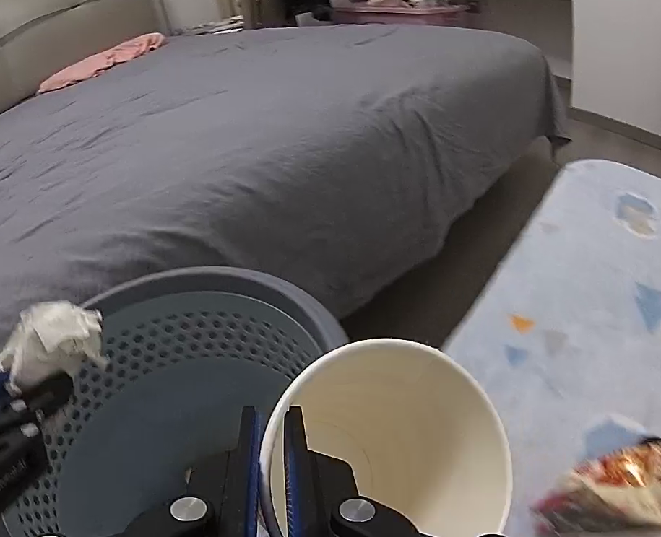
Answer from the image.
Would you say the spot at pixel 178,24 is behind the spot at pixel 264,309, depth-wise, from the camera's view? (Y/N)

Y

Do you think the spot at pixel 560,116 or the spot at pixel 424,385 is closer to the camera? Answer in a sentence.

It's the spot at pixel 424,385.

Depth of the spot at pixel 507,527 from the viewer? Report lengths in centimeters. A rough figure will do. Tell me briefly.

18 cm from the camera.

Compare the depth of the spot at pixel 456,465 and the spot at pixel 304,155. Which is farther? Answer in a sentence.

The spot at pixel 304,155 is deeper.

